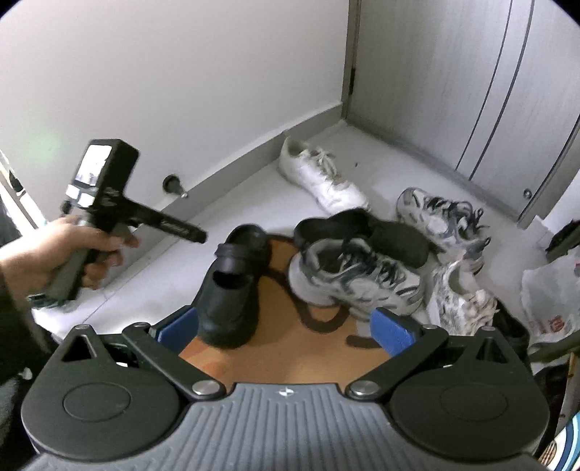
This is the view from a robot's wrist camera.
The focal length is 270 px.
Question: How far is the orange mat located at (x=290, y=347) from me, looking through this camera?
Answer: The orange mat located at (x=290, y=347) sits 44.9 cm from the camera.

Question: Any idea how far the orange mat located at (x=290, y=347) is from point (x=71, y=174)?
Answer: The estimated distance from point (x=71, y=174) to the orange mat located at (x=290, y=347) is 49.4 cm.

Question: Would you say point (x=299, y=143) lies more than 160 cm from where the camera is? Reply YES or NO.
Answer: NO

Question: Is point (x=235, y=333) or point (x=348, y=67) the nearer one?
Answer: Of point (x=235, y=333) and point (x=348, y=67), the shallower in depth is point (x=235, y=333).

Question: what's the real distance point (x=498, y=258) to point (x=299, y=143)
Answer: The segment joining point (x=498, y=258) and point (x=299, y=143) has a length of 60.6 cm.

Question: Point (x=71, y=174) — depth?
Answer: Point (x=71, y=174) is at a depth of 34.5 cm.

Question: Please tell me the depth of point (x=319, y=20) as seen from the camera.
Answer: From the viewpoint of this photo, point (x=319, y=20) is 52.9 cm away.

